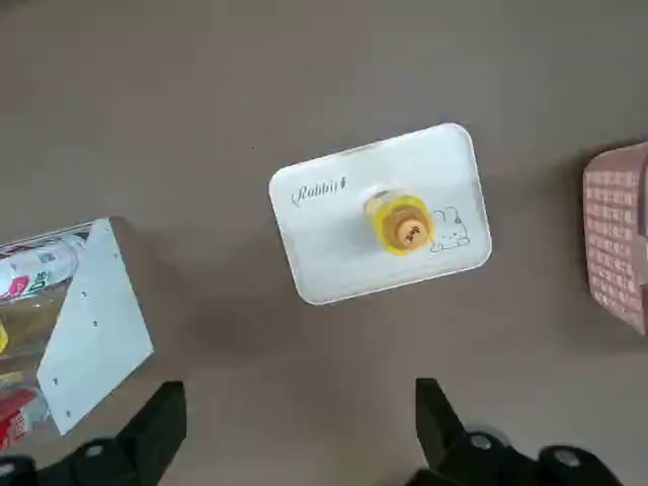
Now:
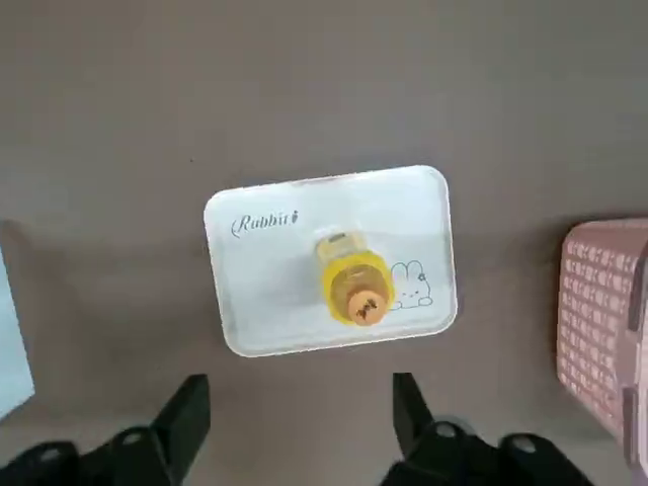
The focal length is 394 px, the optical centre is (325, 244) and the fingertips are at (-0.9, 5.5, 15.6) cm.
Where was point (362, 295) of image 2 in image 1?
[407, 224]
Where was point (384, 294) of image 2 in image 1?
[425, 223]
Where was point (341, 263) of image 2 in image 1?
[387, 206]
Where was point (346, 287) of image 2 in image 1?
[394, 222]
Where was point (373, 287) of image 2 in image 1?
[415, 217]
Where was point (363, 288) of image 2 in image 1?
[408, 218]
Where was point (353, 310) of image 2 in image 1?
[402, 236]
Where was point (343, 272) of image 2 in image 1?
[390, 212]
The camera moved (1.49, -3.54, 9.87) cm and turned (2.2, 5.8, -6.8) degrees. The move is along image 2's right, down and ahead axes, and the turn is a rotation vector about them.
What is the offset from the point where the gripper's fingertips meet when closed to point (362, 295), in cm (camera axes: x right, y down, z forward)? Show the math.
In image 1: (407, 224)
Lens distortion: small
With the camera's turn undone = (407, 224) rotated by (-2.2, -5.8, 6.8) degrees = (367, 247)
Shift in y = 247 − 295 = -48 px
Pixels from centre = 247 − 244 = 3 px
Depth = (focal length × move down − pixels from centre × move ahead) ÷ shift = (394 × (-3.54) − 3 × 9.87) ÷ (-48) = (-1394.76 − 29.61) ÷ (-48) = -1424.37 ÷ (-48) = 29.7 cm
Right of the camera = (x − centre x) × depth ÷ focal length = (362 − 325) × 29.7 ÷ 394 = 2.8 cm
Down from the camera = (y − centre y) × depth ÷ focal length = (295 − 244) × 29.7 ÷ 394 = 3.8 cm
From the fingertips = (right, down, depth) − fingertips = (2.8, 3.8, 29.7) − (-0.9, 5.5, 15.6) = (3.7, -1.7, 14.1) cm
Between the fingers? no
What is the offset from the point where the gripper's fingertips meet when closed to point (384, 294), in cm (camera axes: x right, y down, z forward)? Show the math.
In image 1: (425, 223)
Lens distortion: small
With the camera's turn undone = (425, 223) rotated by (-2.2, -5.8, 6.8) degrees = (384, 248)
Shift in y = 248 − 294 = -46 px
Pixels from centre = 248 − 244 = 4 px
Depth = (focal length × move down − pixels from centre × move ahead) ÷ shift = (394 × (-3.54) − 4 × 9.87) ÷ (-46) = (-1394.76 − 39.48) ÷ (-46) = -1434.24 ÷ (-46) = 31.2 cm
Right of the camera = (x − centre x) × depth ÷ focal length = (384 − 325) × 31.2 ÷ 394 = 4.7 cm
Down from the camera = (y − centre y) × depth ÷ focal length = (294 − 244) × 31.2 ÷ 394 = 4.0 cm
From the fingertips = (right, down, depth) − fingertips = (4.7, 4.0, 31.2) − (-0.9, 5.5, 15.6) = (5.6, -1.5, 15.6) cm
Between the fingers? no
